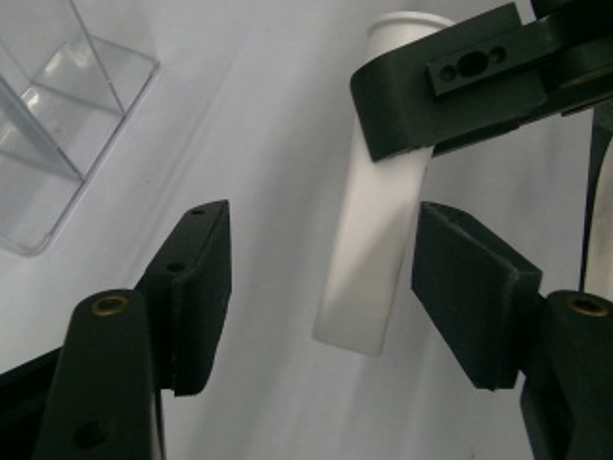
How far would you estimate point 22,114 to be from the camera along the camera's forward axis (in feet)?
0.484

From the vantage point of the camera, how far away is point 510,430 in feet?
0.593

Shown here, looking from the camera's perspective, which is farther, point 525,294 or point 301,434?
point 301,434

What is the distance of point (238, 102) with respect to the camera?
227 millimetres

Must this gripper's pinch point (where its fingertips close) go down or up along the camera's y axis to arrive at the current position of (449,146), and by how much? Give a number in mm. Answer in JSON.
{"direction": "up", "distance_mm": 26}

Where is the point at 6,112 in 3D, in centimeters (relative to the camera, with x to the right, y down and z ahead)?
(-10.4, -4.1, 14.1)

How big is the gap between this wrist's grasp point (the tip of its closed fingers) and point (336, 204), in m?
0.101

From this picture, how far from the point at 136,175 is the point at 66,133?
1.49 inches

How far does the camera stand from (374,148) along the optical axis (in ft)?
0.339

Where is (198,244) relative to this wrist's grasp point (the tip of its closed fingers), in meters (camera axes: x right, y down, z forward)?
(-0.029, 0.001, -0.028)

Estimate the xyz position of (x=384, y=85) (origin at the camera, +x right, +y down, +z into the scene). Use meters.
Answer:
(0.018, -0.034, 0.098)

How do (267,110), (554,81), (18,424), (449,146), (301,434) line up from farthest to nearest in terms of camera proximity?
1. (267,110)
2. (301,434)
3. (449,146)
4. (554,81)
5. (18,424)

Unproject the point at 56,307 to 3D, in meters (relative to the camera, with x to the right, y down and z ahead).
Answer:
(-0.110, 0.034, 0.179)

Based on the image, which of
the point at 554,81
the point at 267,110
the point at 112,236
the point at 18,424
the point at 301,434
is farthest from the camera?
the point at 267,110

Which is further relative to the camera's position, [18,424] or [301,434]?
[301,434]

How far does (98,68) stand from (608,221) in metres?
0.271

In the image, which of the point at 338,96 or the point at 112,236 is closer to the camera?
the point at 112,236

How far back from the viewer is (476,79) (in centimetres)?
9.0

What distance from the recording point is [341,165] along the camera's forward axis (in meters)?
0.220

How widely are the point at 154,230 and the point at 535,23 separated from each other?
168mm

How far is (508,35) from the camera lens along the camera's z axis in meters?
0.088

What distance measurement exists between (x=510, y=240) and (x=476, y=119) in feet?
0.459

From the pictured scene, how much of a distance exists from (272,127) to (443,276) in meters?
0.153

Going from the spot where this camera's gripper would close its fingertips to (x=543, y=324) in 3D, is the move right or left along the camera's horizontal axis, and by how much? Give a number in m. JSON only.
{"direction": "right", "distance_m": 0.034}

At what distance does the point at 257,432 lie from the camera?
6.69 inches

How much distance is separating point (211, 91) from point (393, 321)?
15.4cm

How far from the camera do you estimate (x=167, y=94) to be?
22.4 cm
